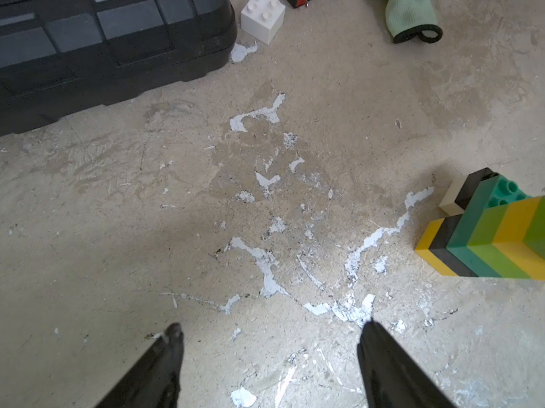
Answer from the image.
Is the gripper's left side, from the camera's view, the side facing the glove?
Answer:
no
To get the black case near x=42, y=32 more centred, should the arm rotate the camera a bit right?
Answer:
no
